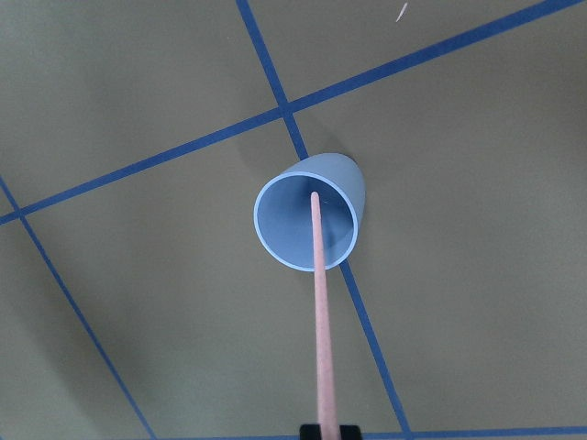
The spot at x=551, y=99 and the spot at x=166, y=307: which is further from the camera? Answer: spot at x=166, y=307
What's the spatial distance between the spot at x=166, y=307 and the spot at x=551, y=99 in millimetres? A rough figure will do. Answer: 465
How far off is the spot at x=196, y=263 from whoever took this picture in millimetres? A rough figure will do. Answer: 493
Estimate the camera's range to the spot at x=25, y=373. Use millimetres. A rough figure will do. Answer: 706
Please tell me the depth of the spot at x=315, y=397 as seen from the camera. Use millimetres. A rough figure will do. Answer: 518
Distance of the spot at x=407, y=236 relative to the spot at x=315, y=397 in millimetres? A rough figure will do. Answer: 248
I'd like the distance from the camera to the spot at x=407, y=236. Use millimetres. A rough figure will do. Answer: 399
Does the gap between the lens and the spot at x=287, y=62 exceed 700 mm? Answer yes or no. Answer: no
